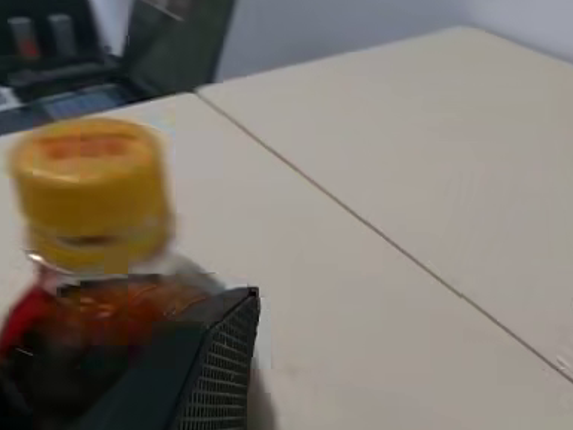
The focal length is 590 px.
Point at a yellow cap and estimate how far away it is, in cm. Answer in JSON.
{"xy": [87, 174], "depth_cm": 10.7}
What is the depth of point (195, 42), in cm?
86.2
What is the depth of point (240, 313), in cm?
9.6
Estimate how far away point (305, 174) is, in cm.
47.5
